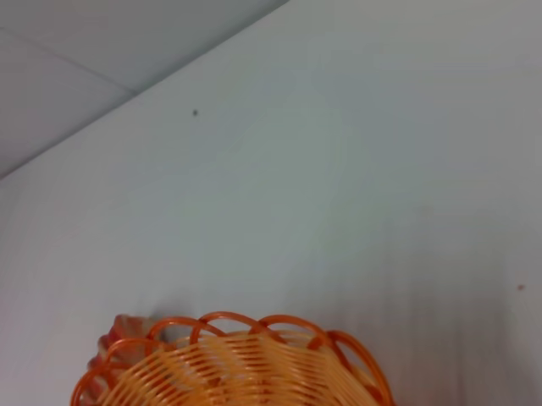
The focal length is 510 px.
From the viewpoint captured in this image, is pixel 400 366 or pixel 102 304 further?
pixel 102 304

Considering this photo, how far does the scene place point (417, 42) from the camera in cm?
28.5

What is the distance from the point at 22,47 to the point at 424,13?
13.98 inches

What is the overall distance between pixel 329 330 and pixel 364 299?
0.082 feet

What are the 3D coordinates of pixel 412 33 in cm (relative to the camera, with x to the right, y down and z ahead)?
(7.6, -9.5, 28.9)

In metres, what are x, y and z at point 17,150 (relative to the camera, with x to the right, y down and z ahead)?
(-0.342, -0.071, 0.682)

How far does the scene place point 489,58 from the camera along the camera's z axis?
249mm

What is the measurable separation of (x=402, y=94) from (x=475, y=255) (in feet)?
0.332

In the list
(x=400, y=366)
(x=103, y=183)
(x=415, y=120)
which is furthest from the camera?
(x=103, y=183)

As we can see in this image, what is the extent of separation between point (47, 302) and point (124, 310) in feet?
0.529

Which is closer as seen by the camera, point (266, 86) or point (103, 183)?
point (266, 86)

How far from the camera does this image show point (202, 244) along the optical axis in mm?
372

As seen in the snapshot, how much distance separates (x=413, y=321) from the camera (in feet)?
0.772

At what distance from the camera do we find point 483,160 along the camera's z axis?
23.5 cm

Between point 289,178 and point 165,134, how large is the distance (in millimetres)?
180

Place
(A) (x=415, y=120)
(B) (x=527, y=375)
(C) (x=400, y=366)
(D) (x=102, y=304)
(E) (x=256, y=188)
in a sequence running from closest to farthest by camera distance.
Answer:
1. (B) (x=527, y=375)
2. (C) (x=400, y=366)
3. (A) (x=415, y=120)
4. (E) (x=256, y=188)
5. (D) (x=102, y=304)

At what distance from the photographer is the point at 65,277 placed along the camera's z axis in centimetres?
52.5

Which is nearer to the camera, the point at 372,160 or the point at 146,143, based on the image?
the point at 372,160

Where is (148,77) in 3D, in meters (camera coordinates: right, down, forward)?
(-0.124, -0.123, 0.498)

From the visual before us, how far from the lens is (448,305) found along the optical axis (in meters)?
0.226

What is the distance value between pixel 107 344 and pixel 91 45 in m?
0.260

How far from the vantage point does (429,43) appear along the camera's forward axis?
278 millimetres

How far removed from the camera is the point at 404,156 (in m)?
0.267
